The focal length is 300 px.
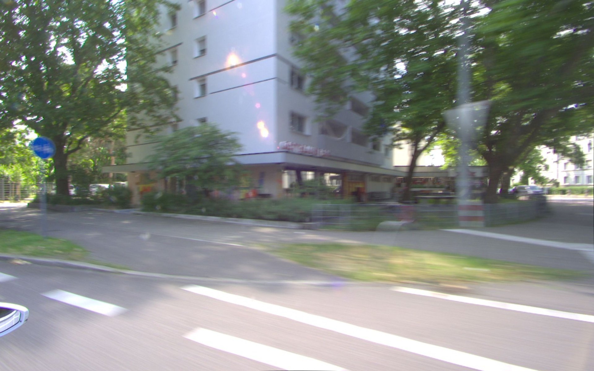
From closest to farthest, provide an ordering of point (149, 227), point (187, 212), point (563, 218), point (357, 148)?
point (149, 227)
point (187, 212)
point (563, 218)
point (357, 148)

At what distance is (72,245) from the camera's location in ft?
25.2

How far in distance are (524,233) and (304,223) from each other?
23.9 feet

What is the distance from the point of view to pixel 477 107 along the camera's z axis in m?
5.26

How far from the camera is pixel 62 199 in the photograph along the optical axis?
1868 centimetres

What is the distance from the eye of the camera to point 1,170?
32.3 meters

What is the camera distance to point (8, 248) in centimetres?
734

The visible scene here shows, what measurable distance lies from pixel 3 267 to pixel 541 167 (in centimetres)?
8513

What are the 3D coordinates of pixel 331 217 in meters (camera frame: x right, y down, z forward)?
(1.15, 0.86, 10.33)

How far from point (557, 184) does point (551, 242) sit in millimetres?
83041

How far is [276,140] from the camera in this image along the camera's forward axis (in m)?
18.3

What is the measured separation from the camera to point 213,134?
13229 mm

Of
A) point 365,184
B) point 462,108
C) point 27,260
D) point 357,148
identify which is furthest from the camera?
point 365,184

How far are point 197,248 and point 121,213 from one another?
1086cm

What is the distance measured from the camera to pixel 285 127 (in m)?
19.2

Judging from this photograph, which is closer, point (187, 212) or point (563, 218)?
point (187, 212)

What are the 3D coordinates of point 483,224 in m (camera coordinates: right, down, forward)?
(7.08, 1.23, 11.54)

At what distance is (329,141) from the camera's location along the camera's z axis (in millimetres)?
23397

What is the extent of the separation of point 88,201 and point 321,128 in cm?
1726

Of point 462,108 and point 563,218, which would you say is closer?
point 462,108

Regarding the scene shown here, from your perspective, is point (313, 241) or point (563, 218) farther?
point (563, 218)

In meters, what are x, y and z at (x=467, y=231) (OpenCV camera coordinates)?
(5.90, 1.33, 10.50)

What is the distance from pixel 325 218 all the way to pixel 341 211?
135cm
